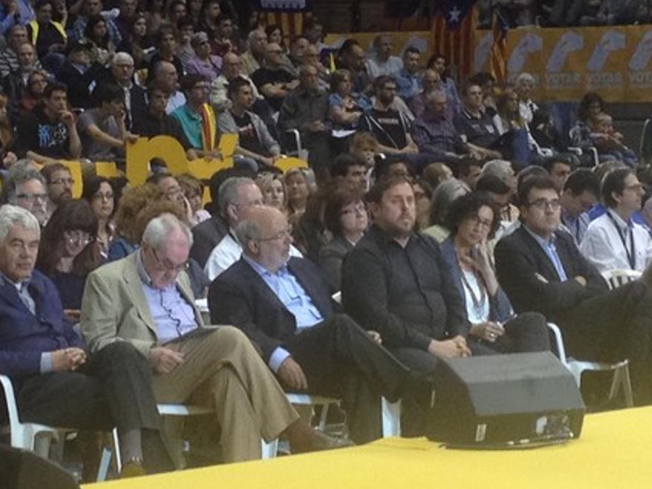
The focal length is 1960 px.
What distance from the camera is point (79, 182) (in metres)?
12.5

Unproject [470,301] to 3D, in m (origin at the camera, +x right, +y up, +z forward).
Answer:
(0.64, -0.25, 8.66)

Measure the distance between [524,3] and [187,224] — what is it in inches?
516

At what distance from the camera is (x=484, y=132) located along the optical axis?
16953mm

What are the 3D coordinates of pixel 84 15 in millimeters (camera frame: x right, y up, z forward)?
(-2260, 2142, 18271)

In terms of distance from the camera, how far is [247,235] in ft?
26.1

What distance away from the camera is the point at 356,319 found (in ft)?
27.0

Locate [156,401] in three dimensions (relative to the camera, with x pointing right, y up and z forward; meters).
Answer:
(-0.63, -0.59, 7.27)

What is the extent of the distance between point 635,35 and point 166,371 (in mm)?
12990

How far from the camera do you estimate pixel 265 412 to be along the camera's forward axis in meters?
7.30

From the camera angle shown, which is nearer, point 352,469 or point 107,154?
point 352,469

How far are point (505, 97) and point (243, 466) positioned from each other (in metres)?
12.0

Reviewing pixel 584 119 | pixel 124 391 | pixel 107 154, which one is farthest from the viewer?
pixel 584 119

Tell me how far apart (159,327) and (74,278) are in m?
0.63

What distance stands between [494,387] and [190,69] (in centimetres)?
1214

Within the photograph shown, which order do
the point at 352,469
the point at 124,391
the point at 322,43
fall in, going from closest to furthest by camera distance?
the point at 352,469 → the point at 124,391 → the point at 322,43

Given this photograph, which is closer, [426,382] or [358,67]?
[426,382]

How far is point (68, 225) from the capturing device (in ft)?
26.4

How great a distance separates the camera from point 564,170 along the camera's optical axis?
13.6 meters

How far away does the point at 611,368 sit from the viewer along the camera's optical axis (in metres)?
9.12

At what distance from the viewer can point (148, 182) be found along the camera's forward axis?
9.09 m

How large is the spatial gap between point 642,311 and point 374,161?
585cm

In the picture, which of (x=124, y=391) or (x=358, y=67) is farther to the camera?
(x=358, y=67)
